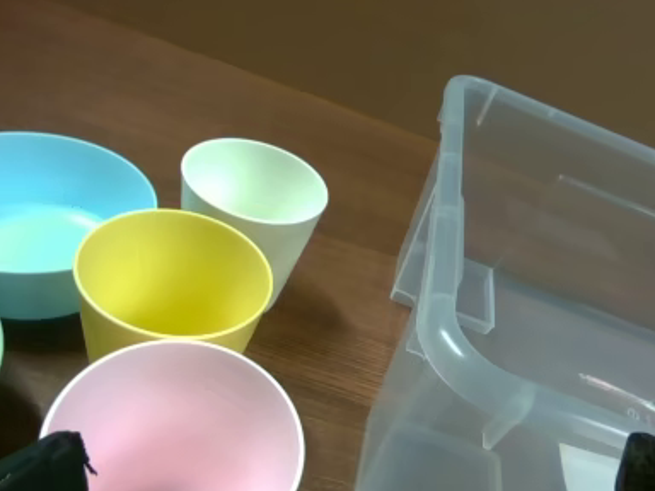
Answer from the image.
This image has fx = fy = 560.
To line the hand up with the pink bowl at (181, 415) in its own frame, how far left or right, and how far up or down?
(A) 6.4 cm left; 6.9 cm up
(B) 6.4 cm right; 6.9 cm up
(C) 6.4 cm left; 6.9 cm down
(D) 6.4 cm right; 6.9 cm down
C
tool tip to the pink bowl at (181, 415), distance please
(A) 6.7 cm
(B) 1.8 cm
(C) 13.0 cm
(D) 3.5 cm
C
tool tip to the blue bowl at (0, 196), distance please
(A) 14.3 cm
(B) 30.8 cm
B
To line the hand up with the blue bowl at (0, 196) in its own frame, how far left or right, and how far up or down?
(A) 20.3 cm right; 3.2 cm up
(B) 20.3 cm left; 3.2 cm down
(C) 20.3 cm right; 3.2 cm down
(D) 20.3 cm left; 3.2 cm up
B
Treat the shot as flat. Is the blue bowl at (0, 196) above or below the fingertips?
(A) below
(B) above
B
